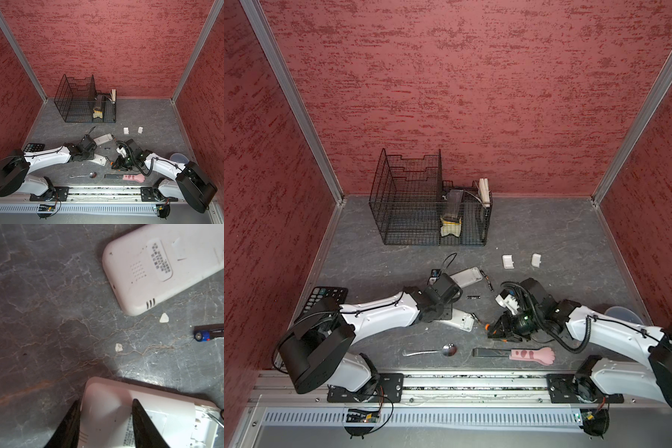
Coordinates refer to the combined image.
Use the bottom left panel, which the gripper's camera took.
### Relative to the gripper, where exactly is the blue-ended battery at column 217, row 335: left/right, above/below, ahead/behind? Answer in a sentence.
To touch the blue-ended battery at column 217, row 335, the robot must shift its gripper 0.100 meters right, 0.037 meters up and 0.037 meters forward.

